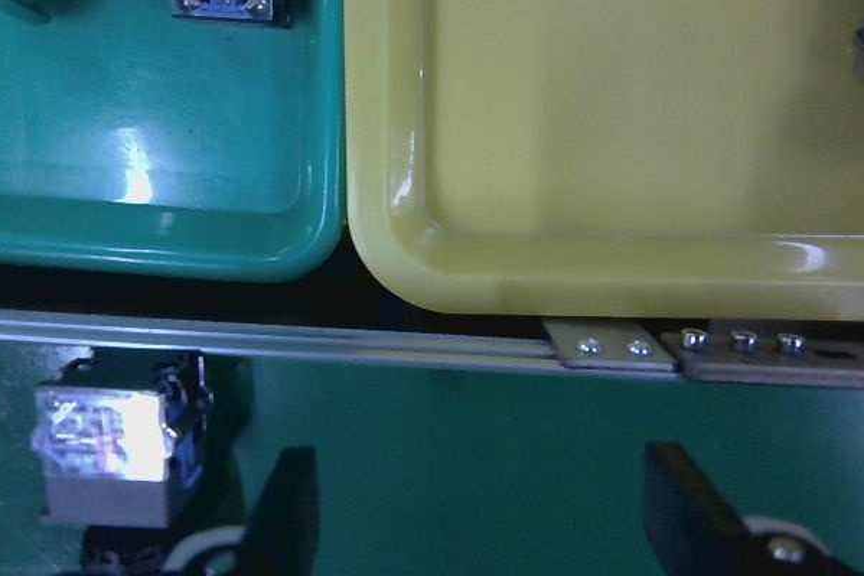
Compared with the fingertips, the green tray @ x=142, y=142 sits off to the side by 120 mm to the left.
Compared with the fingertips, the yellow tray @ x=616, y=117 sits off to the side by 57 mm to the right.
The up/down offset of the yellow tray @ x=616, y=117 from the tool axis, in the gripper frame, is 89 mm up.
